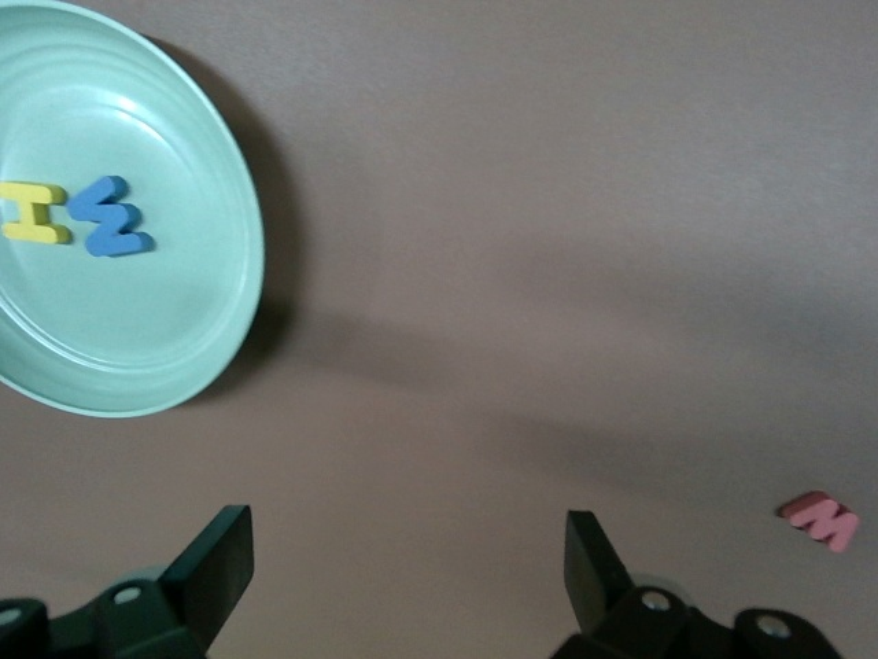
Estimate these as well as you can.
The three-part move needed to put the fingertips on the mint green plate @ column 107, row 335 is eighteen centimetres to the left, five centimetres up and fourteen centimetres forward.
Aligning the claw with the yellow H-shaped letter @ column 32, row 198 in the tool frame takes twenty centimetres to the left and twelve centimetres up.
As far as I can tell, the yellow H-shaped letter @ column 32, row 198 is twenty-seven centimetres from the camera.
